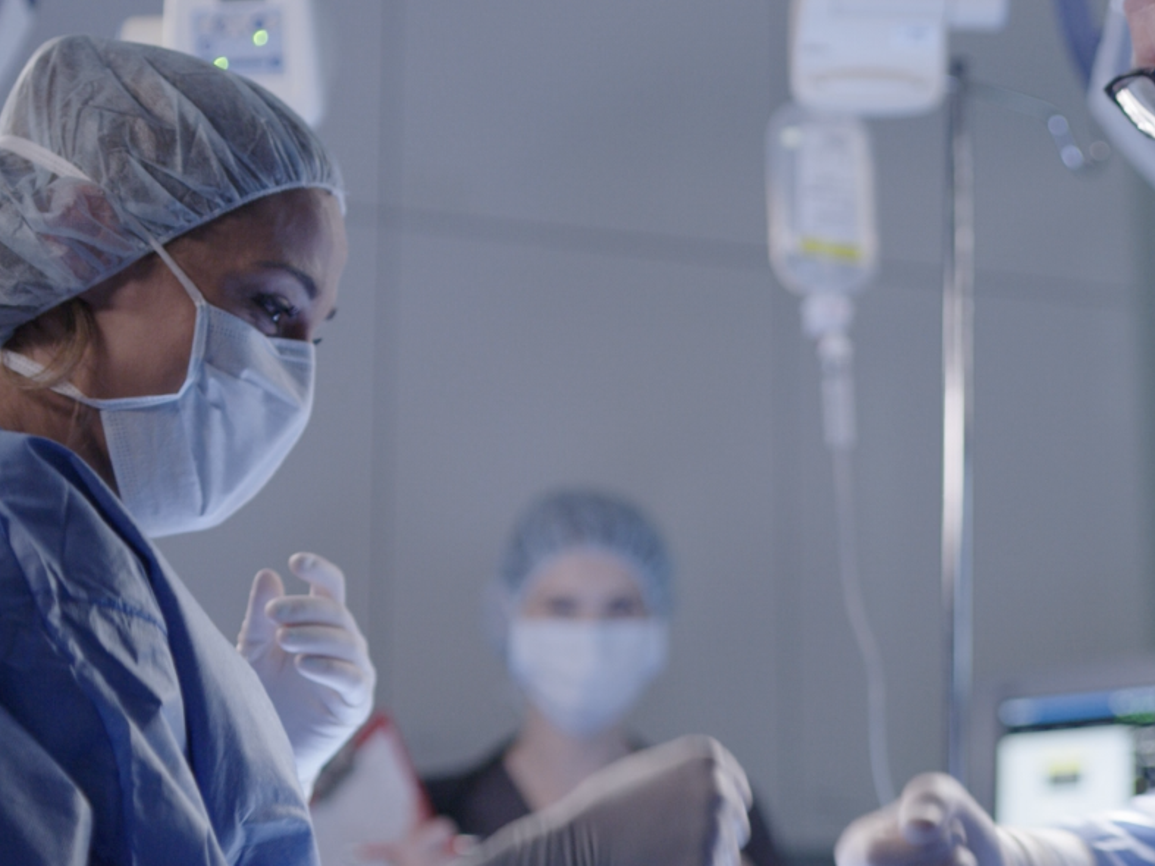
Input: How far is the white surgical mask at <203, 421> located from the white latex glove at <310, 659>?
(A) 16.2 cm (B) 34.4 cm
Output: (A) 16.2 cm
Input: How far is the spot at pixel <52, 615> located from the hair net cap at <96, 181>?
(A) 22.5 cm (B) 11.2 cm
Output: (A) 22.5 cm
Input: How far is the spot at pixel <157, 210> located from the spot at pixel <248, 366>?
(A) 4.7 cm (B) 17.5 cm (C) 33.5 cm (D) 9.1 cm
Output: (D) 9.1 cm
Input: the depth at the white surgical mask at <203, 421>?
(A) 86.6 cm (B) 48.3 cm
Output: (A) 86.6 cm
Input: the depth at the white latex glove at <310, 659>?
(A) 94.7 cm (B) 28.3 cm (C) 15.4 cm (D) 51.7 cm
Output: (A) 94.7 cm
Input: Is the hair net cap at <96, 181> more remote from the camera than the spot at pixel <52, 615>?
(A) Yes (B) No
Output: (A) Yes
